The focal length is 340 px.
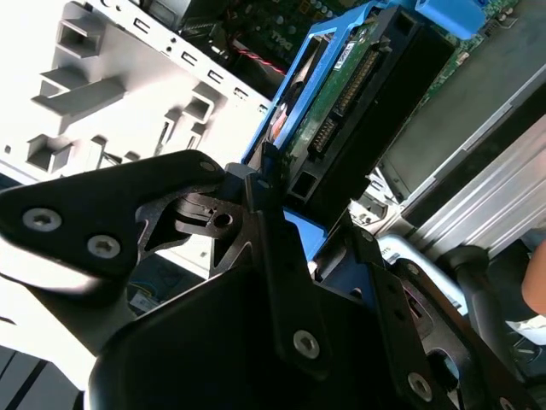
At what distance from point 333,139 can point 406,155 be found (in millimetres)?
283

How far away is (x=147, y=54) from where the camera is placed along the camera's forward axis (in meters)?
0.40

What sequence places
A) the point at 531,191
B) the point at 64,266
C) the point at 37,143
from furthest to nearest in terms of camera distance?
the point at 531,191 > the point at 37,143 > the point at 64,266

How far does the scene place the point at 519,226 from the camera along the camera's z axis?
50.0 cm

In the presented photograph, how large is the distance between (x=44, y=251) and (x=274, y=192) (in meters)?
0.07

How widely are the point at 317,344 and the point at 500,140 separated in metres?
0.27

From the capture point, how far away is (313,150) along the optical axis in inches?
4.91

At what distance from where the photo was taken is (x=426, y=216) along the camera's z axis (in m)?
0.30

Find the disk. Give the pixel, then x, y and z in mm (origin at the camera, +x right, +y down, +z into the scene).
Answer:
[342, 102], at (25, -35, 119)

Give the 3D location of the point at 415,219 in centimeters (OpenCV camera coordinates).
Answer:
(12.8, 1.4, 30.0)

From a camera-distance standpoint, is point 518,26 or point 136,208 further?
point 518,26

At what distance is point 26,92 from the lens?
0.43 meters

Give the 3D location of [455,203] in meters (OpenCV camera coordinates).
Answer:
(0.265, 0.001, 0.486)

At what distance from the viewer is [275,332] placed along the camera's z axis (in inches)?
2.62

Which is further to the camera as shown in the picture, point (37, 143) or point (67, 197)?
point (37, 143)

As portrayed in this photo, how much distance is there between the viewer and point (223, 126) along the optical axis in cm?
44.0

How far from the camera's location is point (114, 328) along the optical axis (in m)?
0.07

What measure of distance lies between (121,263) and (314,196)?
0.08 meters
